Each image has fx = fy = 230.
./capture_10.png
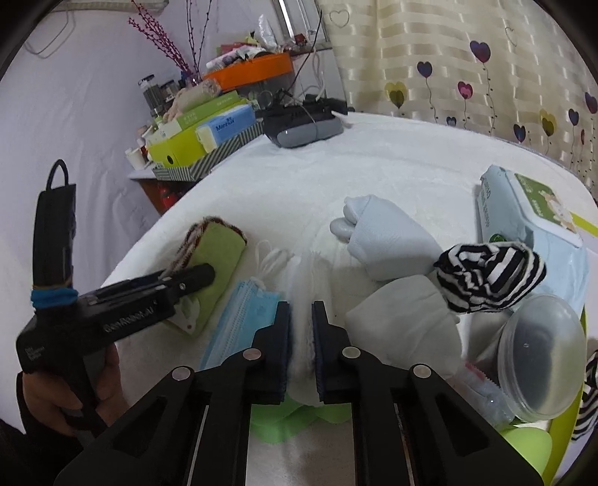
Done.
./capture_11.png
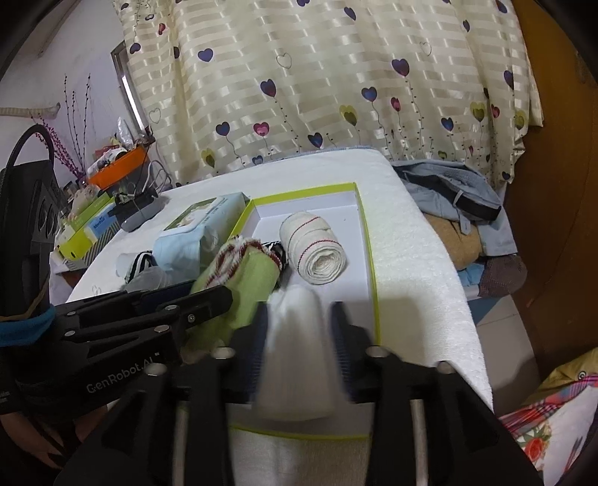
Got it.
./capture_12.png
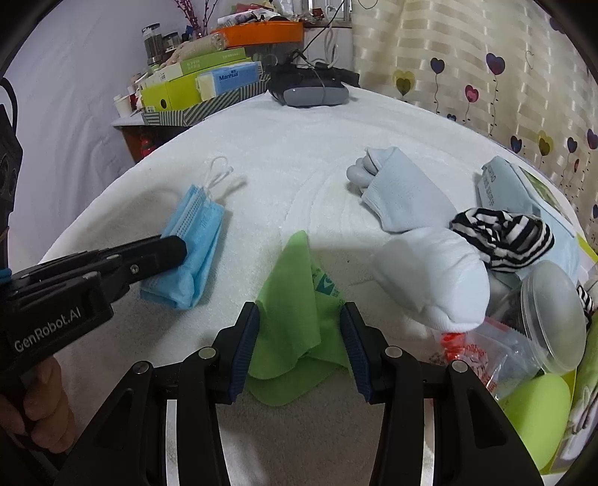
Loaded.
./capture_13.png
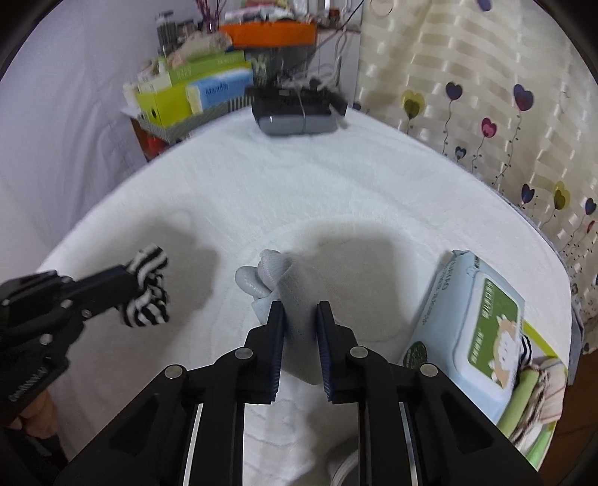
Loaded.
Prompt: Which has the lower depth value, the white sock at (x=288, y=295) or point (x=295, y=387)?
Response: The white sock at (x=288, y=295).

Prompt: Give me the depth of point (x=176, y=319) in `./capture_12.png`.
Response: 12.8 cm.

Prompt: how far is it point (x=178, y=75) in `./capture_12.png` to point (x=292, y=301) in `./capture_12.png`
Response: 50.6 cm.

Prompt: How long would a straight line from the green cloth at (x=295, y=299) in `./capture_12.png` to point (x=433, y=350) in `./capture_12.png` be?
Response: 8.8 cm.

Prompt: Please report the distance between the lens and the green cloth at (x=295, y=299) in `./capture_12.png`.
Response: 11.8 cm.

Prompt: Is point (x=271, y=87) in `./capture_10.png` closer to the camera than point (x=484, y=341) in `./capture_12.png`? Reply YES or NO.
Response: NO.

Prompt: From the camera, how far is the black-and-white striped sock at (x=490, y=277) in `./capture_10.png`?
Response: 8.7 cm.

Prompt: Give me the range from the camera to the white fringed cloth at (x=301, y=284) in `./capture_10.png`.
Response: 13.1 cm.

